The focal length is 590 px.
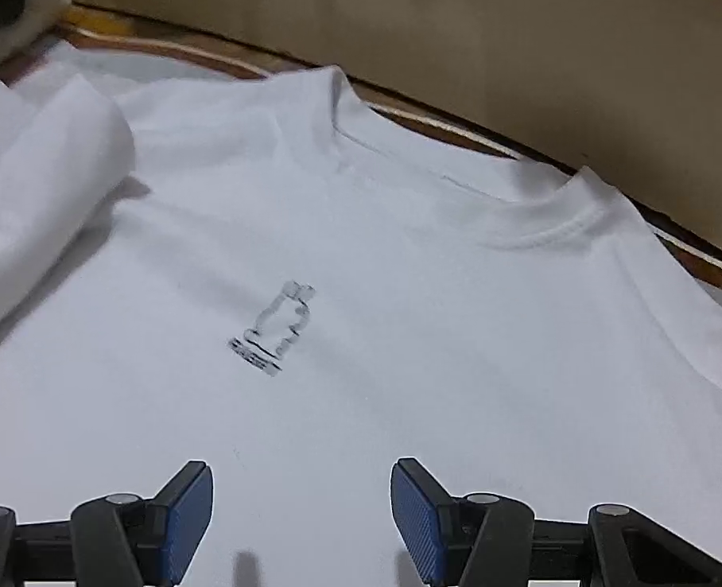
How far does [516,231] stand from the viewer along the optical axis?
1.013ft

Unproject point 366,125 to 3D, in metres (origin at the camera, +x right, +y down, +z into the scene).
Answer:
(0.005, -0.105, 0.361)

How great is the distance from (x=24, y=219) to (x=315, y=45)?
0.26 m

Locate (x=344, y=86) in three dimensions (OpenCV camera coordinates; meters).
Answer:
(-0.008, -0.134, 0.369)

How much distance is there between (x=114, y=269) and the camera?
0.27 metres

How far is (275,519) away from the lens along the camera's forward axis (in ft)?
0.68

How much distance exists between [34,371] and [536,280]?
0.810 feet

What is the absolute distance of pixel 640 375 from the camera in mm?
258

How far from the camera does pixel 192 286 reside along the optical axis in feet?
0.85

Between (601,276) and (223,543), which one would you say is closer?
(223,543)

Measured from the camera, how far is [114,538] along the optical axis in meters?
0.08

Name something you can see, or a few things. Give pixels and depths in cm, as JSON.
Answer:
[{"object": "white T-shirt", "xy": [388, 283], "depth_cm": 28.4}]

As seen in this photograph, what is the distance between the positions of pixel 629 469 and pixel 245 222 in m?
0.21

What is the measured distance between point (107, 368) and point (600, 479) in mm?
212

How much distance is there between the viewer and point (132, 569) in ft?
0.23

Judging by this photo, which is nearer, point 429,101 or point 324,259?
point 324,259

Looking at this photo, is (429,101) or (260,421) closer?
(260,421)

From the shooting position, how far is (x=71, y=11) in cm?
51.1
